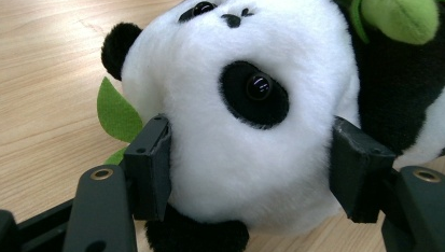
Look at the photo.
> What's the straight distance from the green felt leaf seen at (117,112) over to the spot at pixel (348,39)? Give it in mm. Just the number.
114
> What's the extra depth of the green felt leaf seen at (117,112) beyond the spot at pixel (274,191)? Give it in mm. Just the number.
24
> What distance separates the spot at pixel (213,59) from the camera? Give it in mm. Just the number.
96
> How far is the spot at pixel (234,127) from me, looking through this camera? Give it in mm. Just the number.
91
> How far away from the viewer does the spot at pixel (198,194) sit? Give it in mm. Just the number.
96
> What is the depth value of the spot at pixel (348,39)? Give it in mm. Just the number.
102
